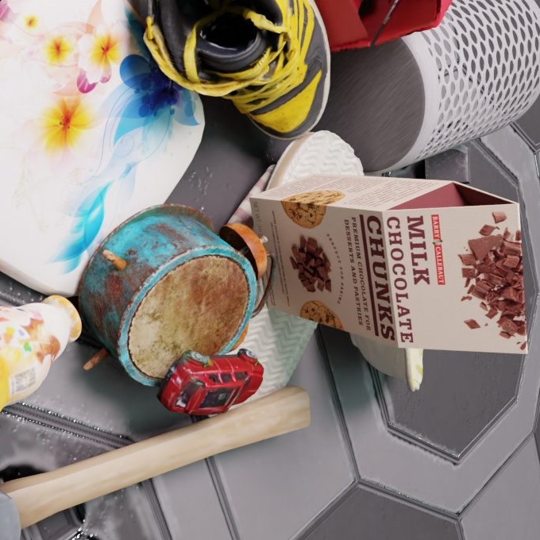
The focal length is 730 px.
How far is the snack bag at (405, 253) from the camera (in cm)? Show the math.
Opposite edges: (253, 227), (521, 241)
Real size across the view ~ 18.8 cm
Size in pixels = sqrt((521 - 253)**2 + (241 - 227)**2) = 268 px
Depth = focal length * real size / size in pixels = 730 * 18.8 / 268 = 51.2 cm
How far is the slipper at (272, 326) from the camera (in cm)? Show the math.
Opposite edges: (333, 133), (250, 400)
Real size across the view ~ 24.0 cm
Size in pixels = sqrt((333 - 250)**2 + (400 - 133)**2) = 280 px
Depth = focal length * real size / size in pixels = 730 * 24.0 / 280 = 62.6 cm
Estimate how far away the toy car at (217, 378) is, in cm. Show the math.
Opposite edges: (160, 385), (262, 381)
Real size across the view ~ 7.3 cm
Size in pixels = sqrt((262 - 160)**2 + (385 - 381)**2) = 102 px
Depth = focal length * real size / size in pixels = 730 * 7.3 / 102 = 52.2 cm
